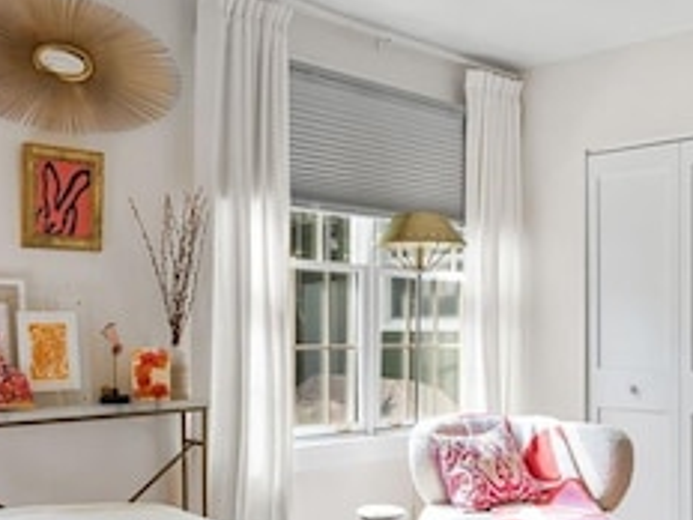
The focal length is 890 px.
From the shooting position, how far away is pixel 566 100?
4746 mm

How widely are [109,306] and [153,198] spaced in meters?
0.45

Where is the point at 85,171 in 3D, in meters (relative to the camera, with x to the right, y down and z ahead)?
(-0.91, -0.30, 3.09)

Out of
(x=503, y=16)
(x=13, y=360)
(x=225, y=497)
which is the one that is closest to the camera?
(x=13, y=360)

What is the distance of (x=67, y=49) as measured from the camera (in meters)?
3.04

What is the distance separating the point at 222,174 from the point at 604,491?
1.92 meters

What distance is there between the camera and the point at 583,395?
4524mm

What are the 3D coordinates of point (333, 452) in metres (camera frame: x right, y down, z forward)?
(-0.07, 0.86, 3.91)

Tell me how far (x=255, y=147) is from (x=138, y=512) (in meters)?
1.95

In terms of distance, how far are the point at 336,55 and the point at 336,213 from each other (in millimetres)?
699

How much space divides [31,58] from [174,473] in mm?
1555

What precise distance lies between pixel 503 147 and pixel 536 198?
33 cm

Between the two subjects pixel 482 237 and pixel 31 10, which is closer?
pixel 31 10

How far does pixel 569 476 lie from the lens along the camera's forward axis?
3632mm

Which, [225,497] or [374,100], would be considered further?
[374,100]

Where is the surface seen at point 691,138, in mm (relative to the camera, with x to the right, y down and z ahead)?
(1563, -535, 4265)

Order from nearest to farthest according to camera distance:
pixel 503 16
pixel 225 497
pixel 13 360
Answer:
1. pixel 13 360
2. pixel 225 497
3. pixel 503 16

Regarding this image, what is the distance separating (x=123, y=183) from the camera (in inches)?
127

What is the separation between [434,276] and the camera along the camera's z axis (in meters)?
4.60

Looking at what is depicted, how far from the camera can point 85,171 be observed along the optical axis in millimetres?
3094

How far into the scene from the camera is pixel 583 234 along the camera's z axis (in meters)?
4.60

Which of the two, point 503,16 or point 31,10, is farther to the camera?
point 503,16

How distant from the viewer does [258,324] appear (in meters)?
3.49
